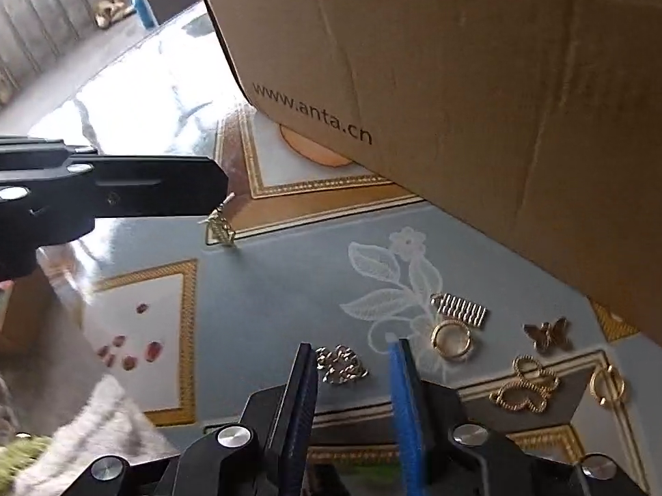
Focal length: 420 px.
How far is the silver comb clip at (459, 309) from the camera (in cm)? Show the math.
Physical size ~ 2.2 cm
Opposite edges: (429, 297), (484, 319)
Size in pixels = sqrt((484 - 429)**2 + (319 - 297)**2) = 59 px
Distance from the camera = focal length * physical size / size in pixels = 420 * 2.2 / 59 = 15.7 cm
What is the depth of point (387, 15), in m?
0.11
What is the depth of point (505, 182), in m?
0.13
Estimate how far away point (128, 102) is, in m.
0.28
